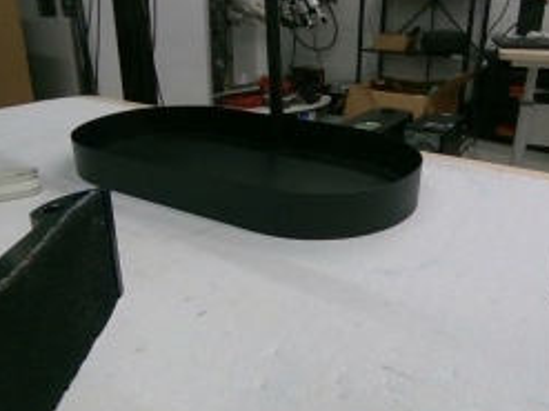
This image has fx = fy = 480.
The camera's distance to pixel x=194, y=336 comes out to 208 millimeters.
The distance from the camera to pixel x=325, y=263 is 261 millimeters.
Pixel x=110, y=132 and pixel x=325, y=263 sit about 283 millimeters from each other.
The estimated distance from pixel x=305, y=49 to pixel x=507, y=121 is 1474 millimeters.
